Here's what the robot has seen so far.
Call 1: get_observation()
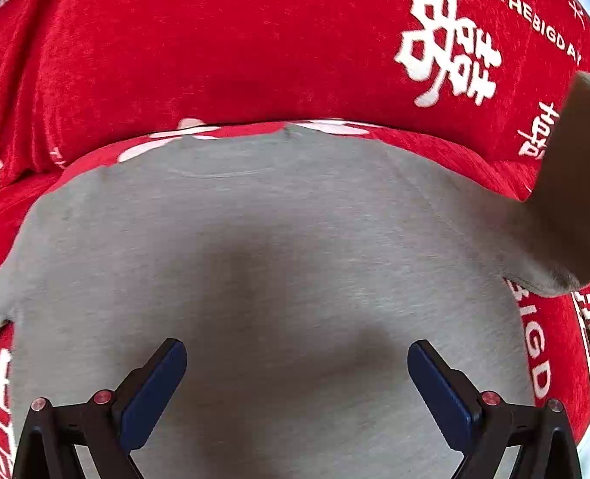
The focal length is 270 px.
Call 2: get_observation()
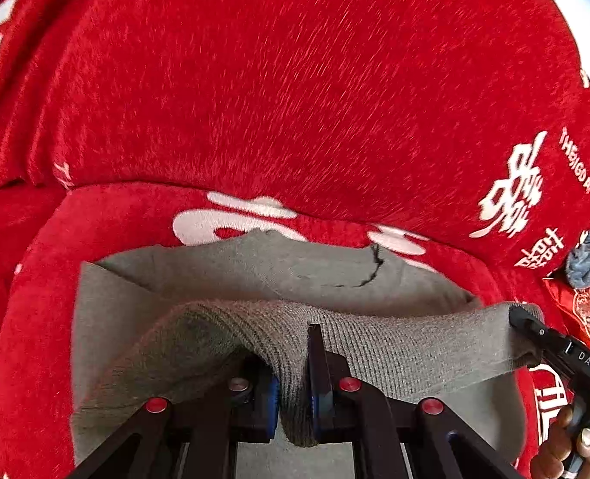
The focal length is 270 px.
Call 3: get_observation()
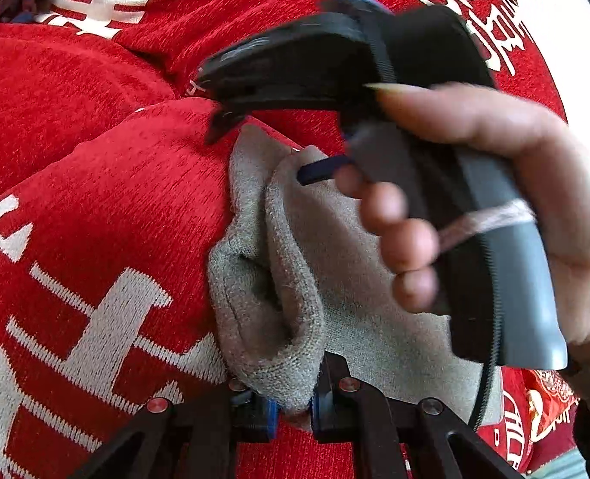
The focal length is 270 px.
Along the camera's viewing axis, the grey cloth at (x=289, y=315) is 100 millimeters out.
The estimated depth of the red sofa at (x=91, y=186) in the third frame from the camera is 115 millimeters.
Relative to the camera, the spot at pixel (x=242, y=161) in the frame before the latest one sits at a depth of 229 millimeters.
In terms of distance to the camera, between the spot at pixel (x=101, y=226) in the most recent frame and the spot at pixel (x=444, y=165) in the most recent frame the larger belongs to the spot at pixel (x=101, y=226) in the most recent frame.
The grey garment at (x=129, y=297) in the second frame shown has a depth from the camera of 154 millimeters.
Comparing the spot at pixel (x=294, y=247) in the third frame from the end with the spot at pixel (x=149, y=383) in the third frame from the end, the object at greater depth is the spot at pixel (x=294, y=247) in the third frame from the end.
